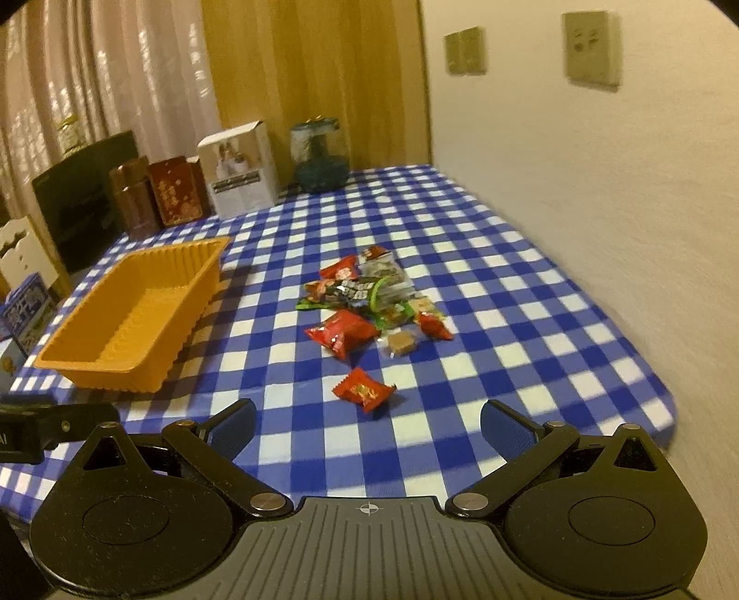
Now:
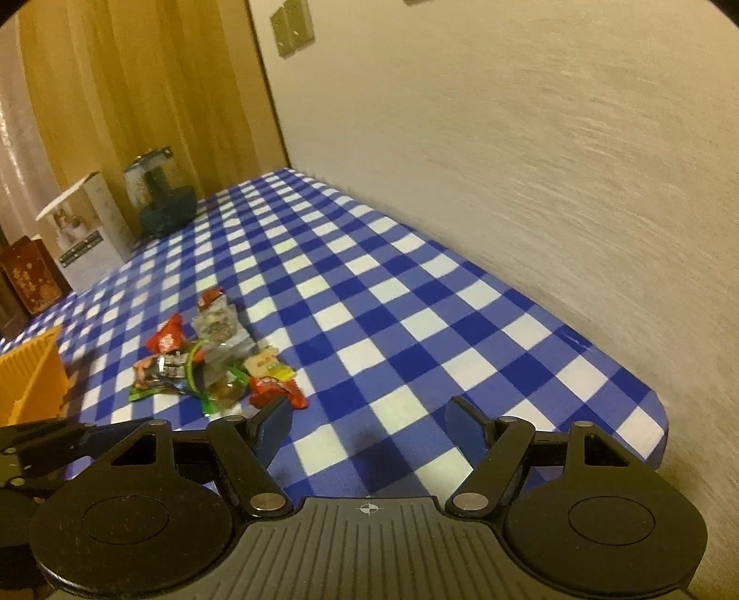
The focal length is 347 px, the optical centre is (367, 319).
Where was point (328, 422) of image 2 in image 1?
[465, 352]
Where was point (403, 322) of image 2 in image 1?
[521, 306]
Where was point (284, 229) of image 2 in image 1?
[432, 217]
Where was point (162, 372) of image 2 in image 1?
[343, 291]
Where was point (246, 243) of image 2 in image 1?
[399, 220]
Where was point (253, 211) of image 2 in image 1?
[402, 195]
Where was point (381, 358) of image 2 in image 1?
[505, 323]
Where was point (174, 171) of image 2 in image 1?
[338, 141]
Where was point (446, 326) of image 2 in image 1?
[549, 316]
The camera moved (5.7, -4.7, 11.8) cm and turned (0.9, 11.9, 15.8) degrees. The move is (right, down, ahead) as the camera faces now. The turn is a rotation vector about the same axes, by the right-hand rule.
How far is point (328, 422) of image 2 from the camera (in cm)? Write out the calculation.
Same point in image 1: (465, 352)
Lens distortion: small
Corrected for the turn = (465, 352) rotated by (-0.9, -11.9, -15.8) degrees = (397, 339)
Shift in y = 339 - 422 = -83 px
Pixels from centre = 339 - 319 = 20 px
Depth = (focal length * move down - pixels from centre * move ahead) / shift = (347 * (-4.7) - 20 * 11.8) / (-83) = (-1630.9 - 236) / (-83) = -1866.9 / (-83) = 22.5 cm
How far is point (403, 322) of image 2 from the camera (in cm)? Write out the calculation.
Same point in image 1: (521, 306)
Lens distortion: too large to triangulate
Depth ≈ 27.3 cm
